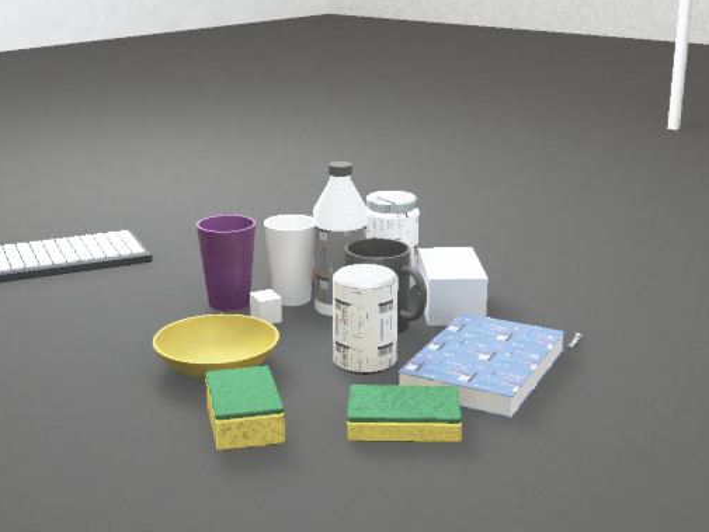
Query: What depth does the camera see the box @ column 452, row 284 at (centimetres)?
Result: About 129 cm
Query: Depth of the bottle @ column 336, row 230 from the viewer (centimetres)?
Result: About 130 cm
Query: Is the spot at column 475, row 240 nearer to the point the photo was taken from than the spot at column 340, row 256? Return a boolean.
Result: False
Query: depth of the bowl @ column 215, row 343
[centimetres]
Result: About 123 cm
